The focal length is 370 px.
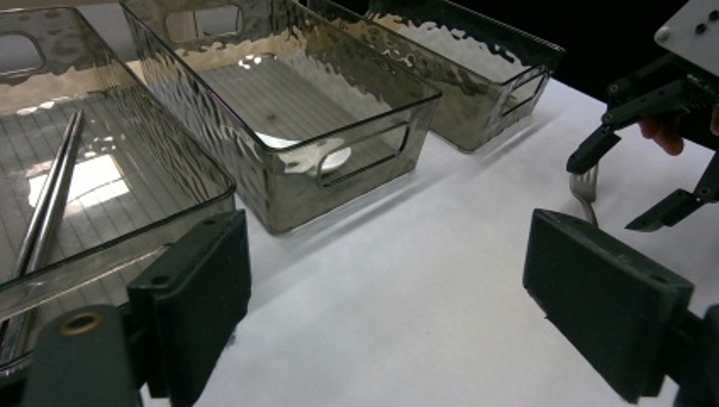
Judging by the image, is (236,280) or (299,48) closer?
(236,280)

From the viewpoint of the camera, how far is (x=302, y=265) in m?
0.243

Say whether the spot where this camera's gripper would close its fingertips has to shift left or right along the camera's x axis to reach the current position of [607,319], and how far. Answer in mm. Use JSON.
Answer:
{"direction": "right", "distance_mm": 37}

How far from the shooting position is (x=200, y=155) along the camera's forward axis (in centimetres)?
20.0

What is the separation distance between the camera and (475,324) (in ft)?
0.752

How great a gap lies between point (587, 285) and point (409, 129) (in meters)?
0.217

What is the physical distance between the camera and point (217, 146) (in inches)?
10.61

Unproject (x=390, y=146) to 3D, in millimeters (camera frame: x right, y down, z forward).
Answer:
(31, -53, 346)

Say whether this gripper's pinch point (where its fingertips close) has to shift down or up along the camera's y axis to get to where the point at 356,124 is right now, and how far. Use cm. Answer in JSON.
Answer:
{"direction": "up", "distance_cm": 5.6}

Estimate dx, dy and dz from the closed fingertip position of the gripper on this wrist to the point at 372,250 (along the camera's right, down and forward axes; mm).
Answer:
(-1, 27, 148)

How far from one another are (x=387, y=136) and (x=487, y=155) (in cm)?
10.5

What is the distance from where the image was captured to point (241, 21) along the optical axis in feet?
1.326

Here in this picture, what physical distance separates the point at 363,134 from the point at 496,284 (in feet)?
0.451

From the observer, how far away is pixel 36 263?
0.210 m

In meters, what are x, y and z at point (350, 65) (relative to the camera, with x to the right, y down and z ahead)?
(-0.007, -0.130, 0.347)

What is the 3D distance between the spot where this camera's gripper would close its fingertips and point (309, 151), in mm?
119

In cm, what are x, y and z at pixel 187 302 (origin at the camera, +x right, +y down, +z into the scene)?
(-3.1, 1.8, 6.6)

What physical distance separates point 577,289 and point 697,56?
0.209 meters

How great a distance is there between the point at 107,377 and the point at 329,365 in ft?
0.540

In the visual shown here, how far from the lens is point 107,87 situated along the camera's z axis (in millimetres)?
320

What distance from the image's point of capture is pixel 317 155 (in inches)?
8.90

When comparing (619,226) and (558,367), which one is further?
(619,226)

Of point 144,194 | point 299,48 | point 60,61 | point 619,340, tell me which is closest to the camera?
point 619,340

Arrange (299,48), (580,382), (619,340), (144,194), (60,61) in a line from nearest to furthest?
(619,340) → (580,382) → (144,194) → (60,61) → (299,48)

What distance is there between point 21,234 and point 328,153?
7.81 inches

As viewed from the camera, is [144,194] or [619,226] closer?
[144,194]

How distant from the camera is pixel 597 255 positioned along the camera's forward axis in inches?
2.80
